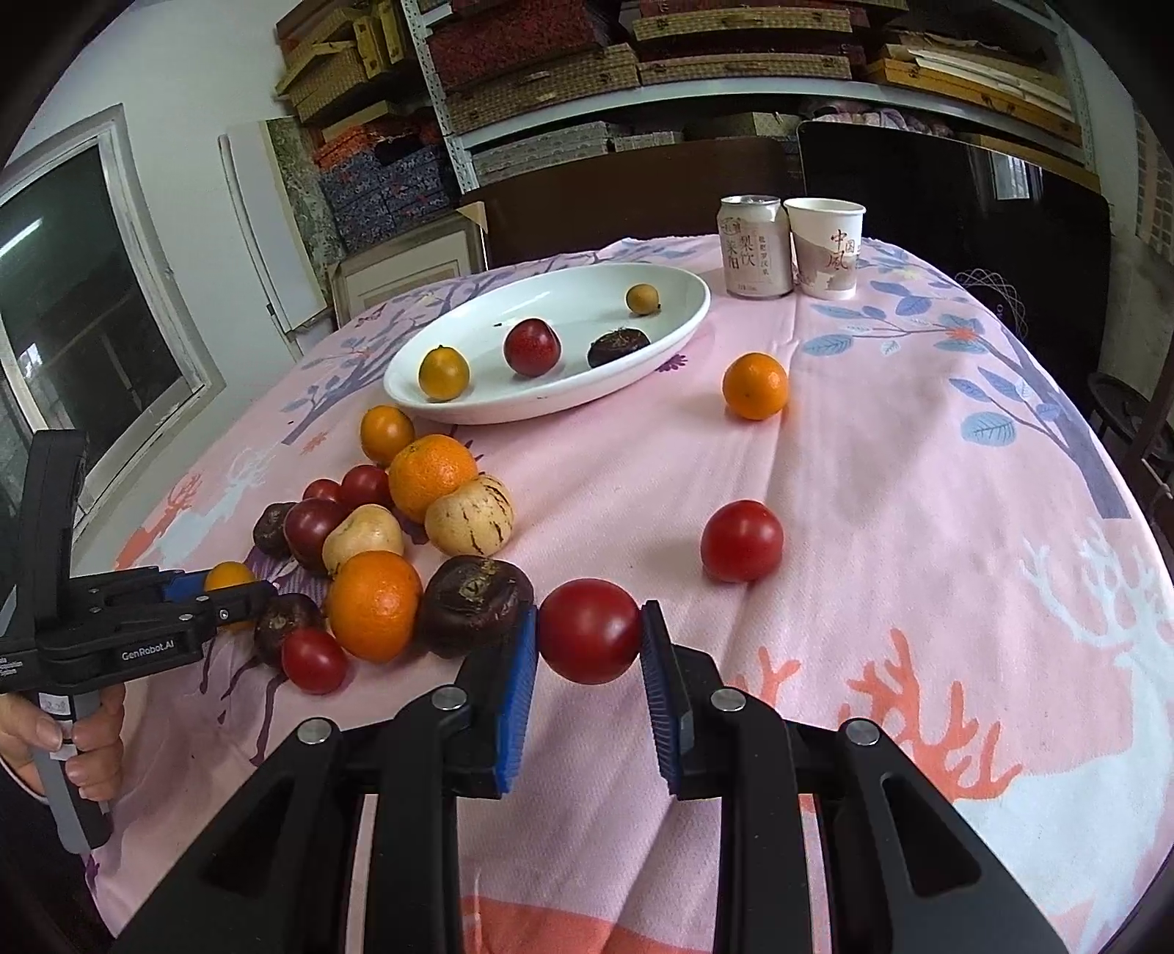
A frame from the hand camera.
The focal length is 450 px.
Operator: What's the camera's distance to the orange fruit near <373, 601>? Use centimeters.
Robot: 15.3 cm
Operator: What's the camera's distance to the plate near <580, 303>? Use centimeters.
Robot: 39.8 cm
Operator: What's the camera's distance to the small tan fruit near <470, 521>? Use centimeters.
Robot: 18.2 cm
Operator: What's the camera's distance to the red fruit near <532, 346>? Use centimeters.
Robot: 28.6 cm
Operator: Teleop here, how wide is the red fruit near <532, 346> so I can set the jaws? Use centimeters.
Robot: 3.8 cm
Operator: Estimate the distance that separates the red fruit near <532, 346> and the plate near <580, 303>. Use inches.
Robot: 5.6 in
